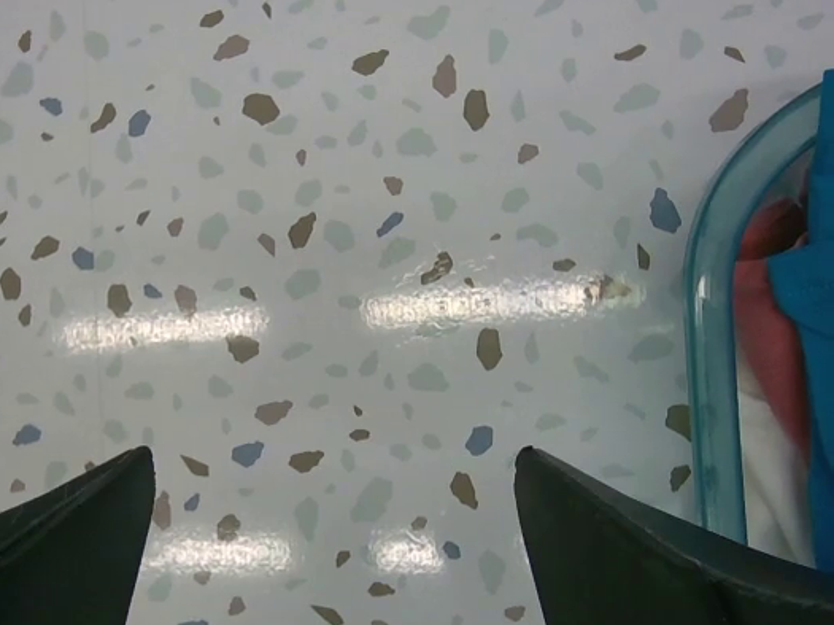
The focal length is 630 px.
(1) Looking down the gripper's axis, how far ahead of the tips is the cloth at (799, 272)?
Solution: Roughly 9.5 centimetres
(2) How far is the cloth at (799, 272) displaced sideways from the gripper fingers?
Solution: Right by 16.9 centimetres
